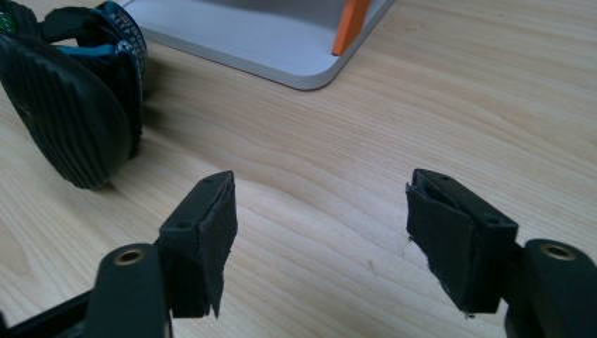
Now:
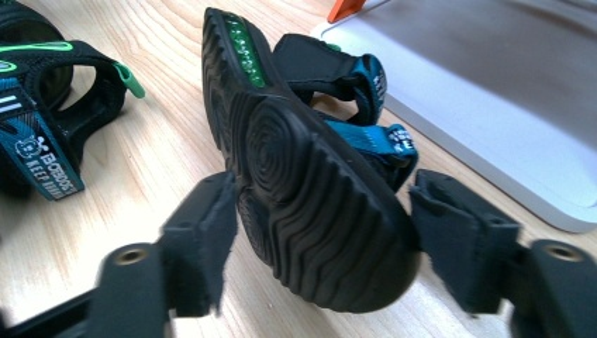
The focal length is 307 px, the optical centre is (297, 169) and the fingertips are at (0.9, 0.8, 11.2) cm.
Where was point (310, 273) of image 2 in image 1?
[68, 150]
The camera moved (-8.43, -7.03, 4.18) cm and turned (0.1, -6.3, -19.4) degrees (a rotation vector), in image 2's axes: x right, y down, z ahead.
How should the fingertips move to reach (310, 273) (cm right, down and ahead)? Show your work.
In image 1: (68, 150)
Lens distortion: small
With the camera's turn undone = (68, 150) rotated by (-0.1, 6.3, 19.4) degrees = (134, 87)
Shift in y = 87 − 273 = -186 px
Pixels from centre = 87 − 169 = -82 px
Depth = (focal length × move down − pixels from centre × move ahead) ÷ shift = (307 × (-7.03) − (-82) × 4.18) ÷ (-186) = (-2158.21 − (-342.76)) ÷ (-186) = -1815.45 ÷ (-186) = 9.8 cm
Right of the camera = (x − centre x) × depth ÷ focal length = (310 − 297) × 9.8 ÷ 307 = 0.4 cm
Down from the camera = (y − centre y) × depth ÷ focal length = (273 − 169) × 9.8 ÷ 307 = 3.3 cm
From the fingertips = (right, down, depth) − fingertips = (0.4, 3.3, 9.8) − (0.9, 0.8, 11.2) = (-0.5, 2.5, -1.4) cm
Is that point where the fingertips would close? no
